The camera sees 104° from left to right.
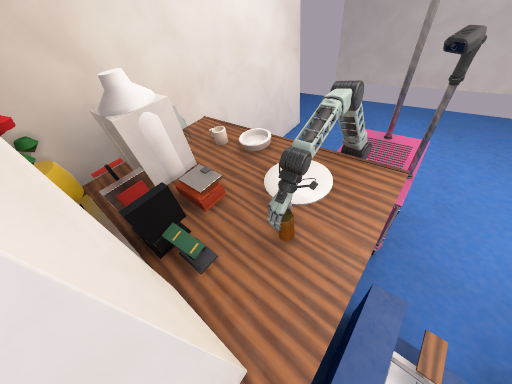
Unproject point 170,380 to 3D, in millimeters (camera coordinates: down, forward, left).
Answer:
(231, 247, 105)

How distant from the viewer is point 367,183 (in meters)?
0.941

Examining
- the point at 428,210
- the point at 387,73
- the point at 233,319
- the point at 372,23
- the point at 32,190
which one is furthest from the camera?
the point at 387,73

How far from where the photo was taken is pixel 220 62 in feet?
5.777

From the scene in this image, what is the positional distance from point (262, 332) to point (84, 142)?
1.455 m

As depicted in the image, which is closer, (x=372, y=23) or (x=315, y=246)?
(x=315, y=246)

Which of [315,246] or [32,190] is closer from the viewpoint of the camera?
[32,190]

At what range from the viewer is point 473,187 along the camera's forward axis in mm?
1879

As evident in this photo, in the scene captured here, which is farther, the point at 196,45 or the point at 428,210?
the point at 428,210

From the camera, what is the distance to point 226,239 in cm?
83.6

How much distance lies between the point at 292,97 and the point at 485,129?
2365 millimetres

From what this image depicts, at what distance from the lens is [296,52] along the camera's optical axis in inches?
98.87

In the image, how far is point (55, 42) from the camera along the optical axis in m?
1.016

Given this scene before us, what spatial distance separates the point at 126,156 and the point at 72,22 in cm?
73.2

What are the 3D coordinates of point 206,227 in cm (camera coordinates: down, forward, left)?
(15.8, 89.6, 22.0)

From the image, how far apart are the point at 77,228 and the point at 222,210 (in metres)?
0.715

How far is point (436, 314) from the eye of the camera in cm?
125.6

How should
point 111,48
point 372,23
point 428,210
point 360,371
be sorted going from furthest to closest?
point 372,23 → point 428,210 → point 111,48 → point 360,371

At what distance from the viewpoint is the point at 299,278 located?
2.242 ft

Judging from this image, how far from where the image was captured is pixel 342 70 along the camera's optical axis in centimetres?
408.0

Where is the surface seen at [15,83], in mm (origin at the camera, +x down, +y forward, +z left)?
(-520, 968, 1153)

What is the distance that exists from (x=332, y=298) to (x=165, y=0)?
6.190 feet

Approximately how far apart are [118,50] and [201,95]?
636 millimetres
